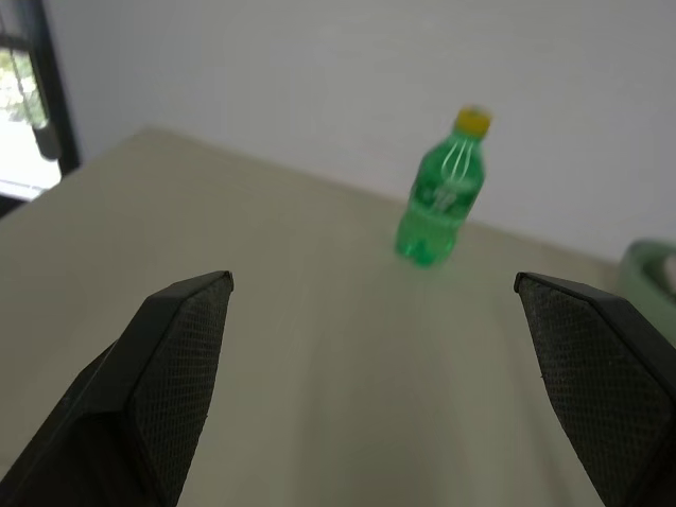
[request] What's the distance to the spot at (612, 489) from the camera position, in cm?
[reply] 6.8 cm.
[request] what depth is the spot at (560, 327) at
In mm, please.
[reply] 85 mm.
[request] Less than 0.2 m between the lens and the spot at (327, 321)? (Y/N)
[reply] N.
